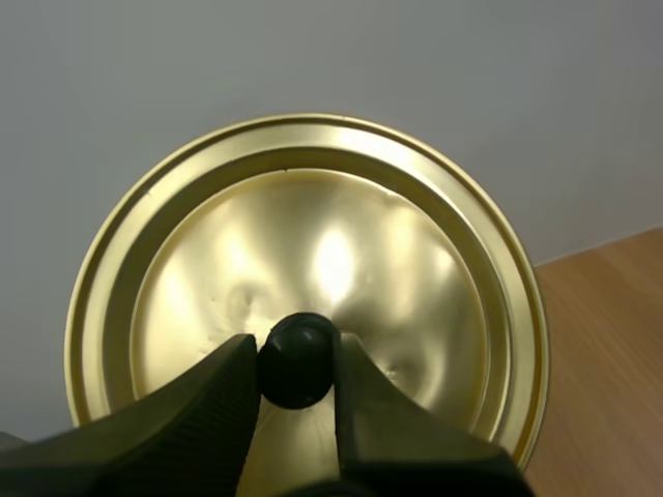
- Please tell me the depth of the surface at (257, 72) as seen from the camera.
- 26.4 cm
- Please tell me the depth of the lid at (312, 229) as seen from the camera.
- 17.2 cm
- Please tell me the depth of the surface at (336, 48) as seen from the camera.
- 26.3 cm
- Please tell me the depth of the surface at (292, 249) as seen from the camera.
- 17.1 cm
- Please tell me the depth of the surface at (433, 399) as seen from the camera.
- 16.0 cm
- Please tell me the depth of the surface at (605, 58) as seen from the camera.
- 31.6 cm
